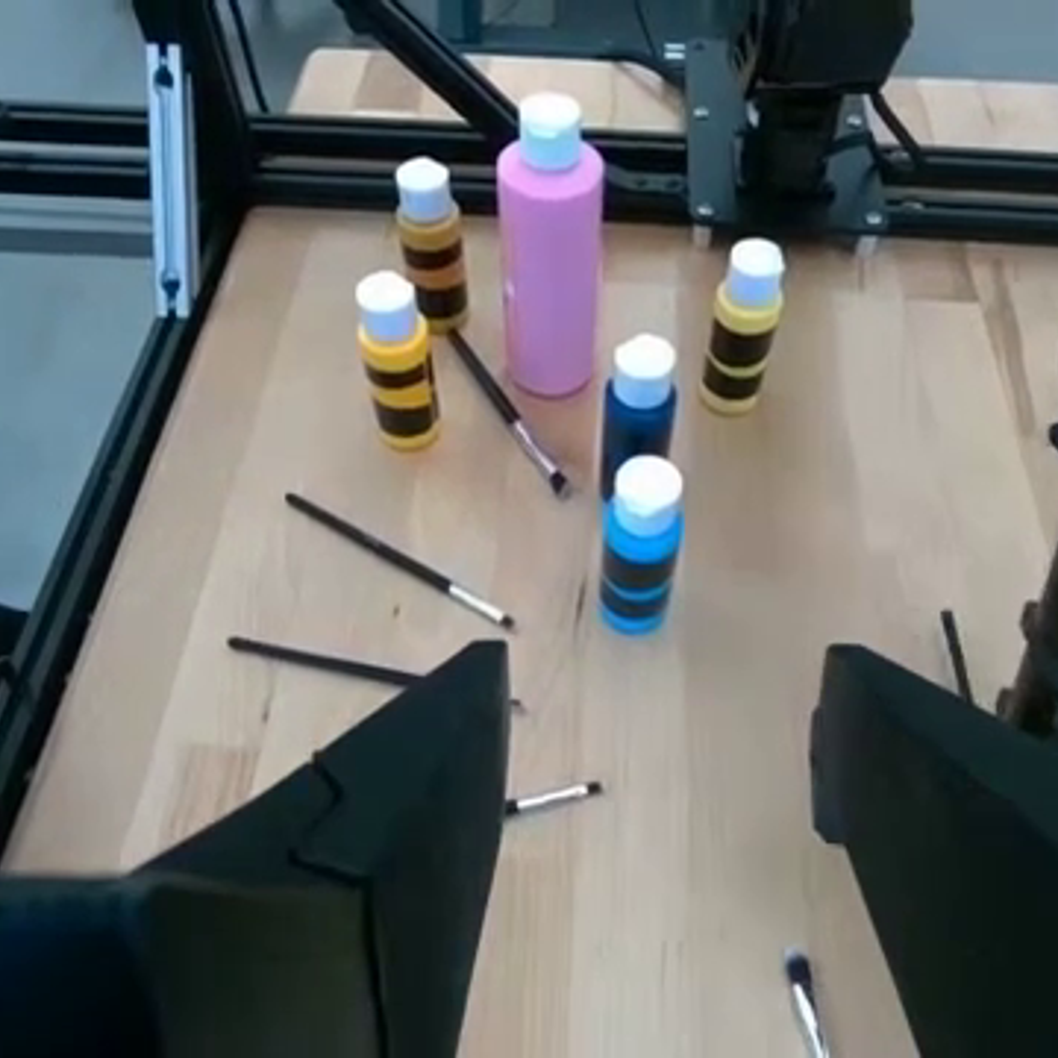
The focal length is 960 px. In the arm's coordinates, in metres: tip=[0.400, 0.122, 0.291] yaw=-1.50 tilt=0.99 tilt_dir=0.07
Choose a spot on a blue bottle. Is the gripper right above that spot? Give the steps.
Blue bottle: pixel (645, 498)
Spot straight below the gripper: (613, 1048)
Offset right in the image ≈ 0.013 m
Offset up in the image ≈ 0.182 m
Image right, in the arm's axes = (cos(yaw), sin(yaw)) = (cos(-1.50), sin(-1.50)) = (0.071, -0.997)
Image up, in the arm's axes = (-sin(yaw), cos(yaw)) = (0.997, 0.071)
Move = offset right · image right + offset up · image up = 0.013 · (0.071, -0.997) + 0.182 · (0.997, 0.071) = (0.182, 0.000) m
Target = tip + move = (0.400, 0.122) + (0.182, 0.000) = (0.582, 0.122) m
Length of the move = √(0.182² + 0.000²) = 0.182 m
Lined up (within 0.02 m)? 0.182 ≥ 0.02, so no
